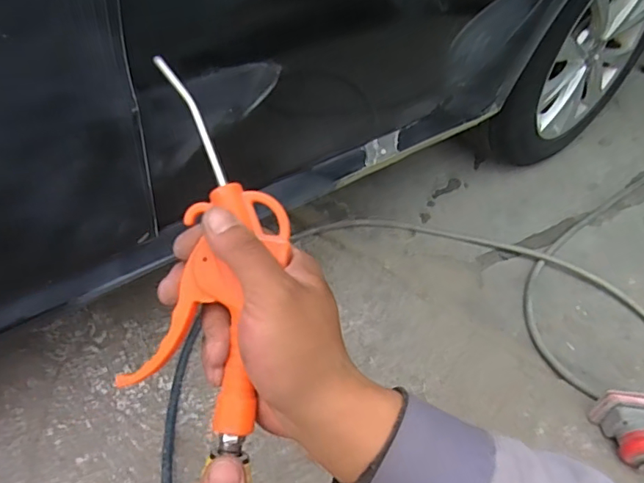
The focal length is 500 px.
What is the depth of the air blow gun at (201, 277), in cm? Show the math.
Opposite edges: (159, 54), (119, 388)
Actual span ~ 19.9 cm
Span in the image = sqrt((159 - 119)**2 + (388 - 54)**2) = 336 px
Depth = focal length * actual span / span in the image = 500 * 19.9 / 336 = 29.6 cm
